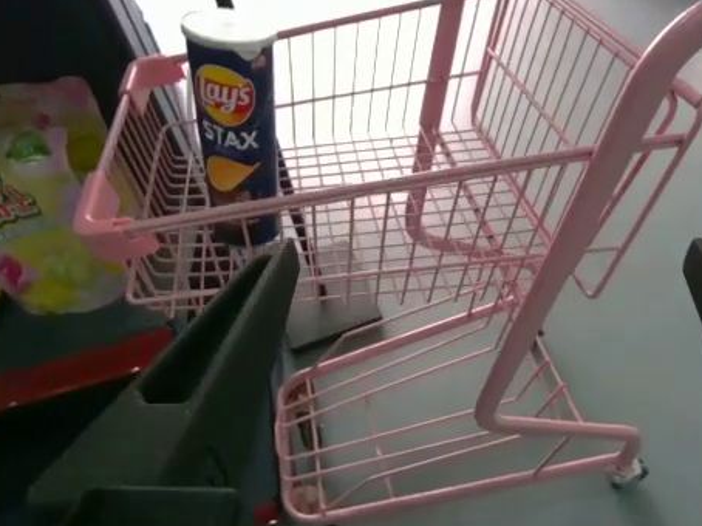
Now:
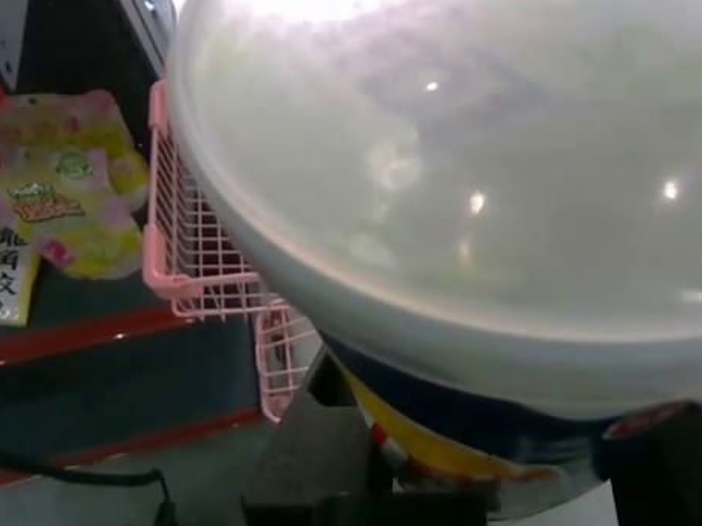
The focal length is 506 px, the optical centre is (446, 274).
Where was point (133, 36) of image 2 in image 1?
[117, 30]
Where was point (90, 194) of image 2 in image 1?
[46, 183]
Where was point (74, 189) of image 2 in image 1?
[28, 178]
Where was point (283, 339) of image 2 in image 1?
[310, 415]
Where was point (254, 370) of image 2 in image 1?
[273, 453]
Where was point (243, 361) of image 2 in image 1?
[261, 442]
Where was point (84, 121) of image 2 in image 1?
[55, 116]
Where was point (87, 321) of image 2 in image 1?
[43, 361]
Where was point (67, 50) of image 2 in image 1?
[40, 43]
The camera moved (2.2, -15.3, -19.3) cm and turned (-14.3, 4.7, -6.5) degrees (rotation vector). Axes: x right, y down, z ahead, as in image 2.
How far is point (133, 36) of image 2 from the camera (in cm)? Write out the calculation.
In image 1: (117, 30)
Lens distortion: small
With the camera's turn undone = (117, 30) rotated by (14.3, -4.7, 6.5) degrees = (27, -228)
Parallax in y = -228 - 36 = -264 px
Pixels from centre = -228 - 274 = -502 px
Depth = (focal length · move down - pixels from centre · move ahead) / parallax = (506 · (-15.3) - (-502) · (-19.3)) / (-264) = (-7741.8 - 9688.6) / (-264) = -17430.4 / (-264) = 66.0 cm
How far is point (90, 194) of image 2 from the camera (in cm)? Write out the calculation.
In image 1: (46, 183)
Lens distortion: small
With the camera's turn undone = (46, 183) rotated by (14.3, -4.7, 6.5) degrees = (-48, -27)
Parallax in y = -27 - 194 = -221 px
Pixels from centre = -27 - 274 = -301 px
Depth = (focal length · move down - pixels from centre · move ahead) / parallax = (506 · (-15.3) - (-301) · (-19.3)) / (-221) = (-7741.8 - 5809.3) / (-221) = -13551.1 / (-221) = 61.3 cm
